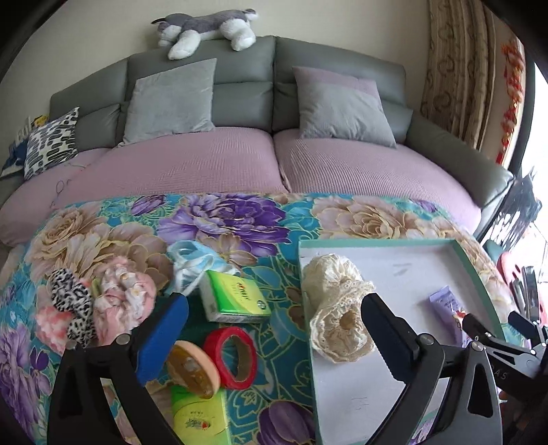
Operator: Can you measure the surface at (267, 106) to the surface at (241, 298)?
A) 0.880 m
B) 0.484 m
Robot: A)
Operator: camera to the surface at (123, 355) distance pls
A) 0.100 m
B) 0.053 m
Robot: B)
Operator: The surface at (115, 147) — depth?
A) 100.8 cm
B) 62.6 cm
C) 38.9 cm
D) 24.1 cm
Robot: B)
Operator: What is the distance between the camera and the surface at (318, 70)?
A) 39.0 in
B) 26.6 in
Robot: B)
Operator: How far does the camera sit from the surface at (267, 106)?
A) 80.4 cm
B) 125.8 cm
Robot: A)
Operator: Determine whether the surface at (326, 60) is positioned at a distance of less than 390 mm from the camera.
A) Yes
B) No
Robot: B)
